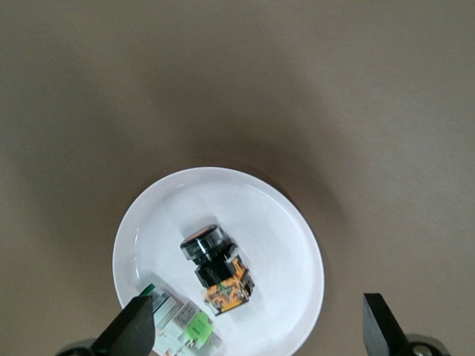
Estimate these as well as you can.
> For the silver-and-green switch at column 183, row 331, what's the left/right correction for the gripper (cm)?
7.0 cm left
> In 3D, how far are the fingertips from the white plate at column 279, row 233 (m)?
0.134 m
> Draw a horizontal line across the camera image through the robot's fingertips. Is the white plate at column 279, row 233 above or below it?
above
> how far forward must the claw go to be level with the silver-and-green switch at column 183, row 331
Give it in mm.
121 mm
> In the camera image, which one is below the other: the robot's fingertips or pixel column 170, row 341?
pixel column 170, row 341
